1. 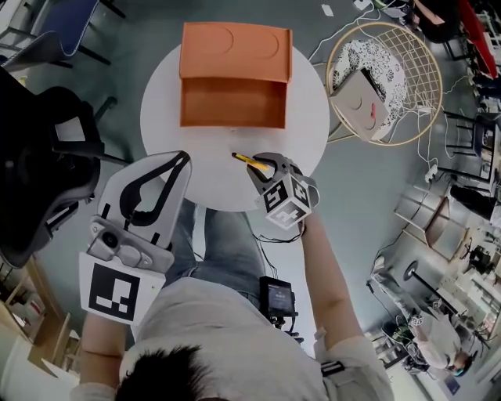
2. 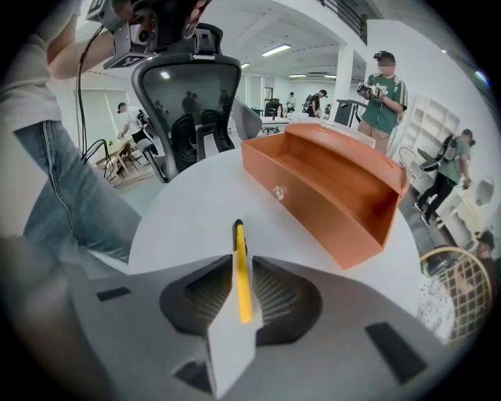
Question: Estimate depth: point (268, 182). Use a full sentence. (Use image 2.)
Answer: Point (268, 182) appears at a camera distance of 18.7 cm.

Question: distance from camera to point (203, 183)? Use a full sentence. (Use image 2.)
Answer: The camera is separated from point (203, 183) by 22.2 cm.

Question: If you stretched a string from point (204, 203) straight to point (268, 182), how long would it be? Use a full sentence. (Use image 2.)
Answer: A string stretched from point (204, 203) to point (268, 182) would measure 11.0 cm.

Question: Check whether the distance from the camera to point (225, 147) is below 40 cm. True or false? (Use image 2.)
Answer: False.

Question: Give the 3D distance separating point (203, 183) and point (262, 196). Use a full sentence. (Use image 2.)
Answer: A string stretched from point (203, 183) to point (262, 196) would measure 11.5 cm.

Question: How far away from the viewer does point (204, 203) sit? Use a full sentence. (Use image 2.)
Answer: The distance between the lens and point (204, 203) is 18.7 cm.

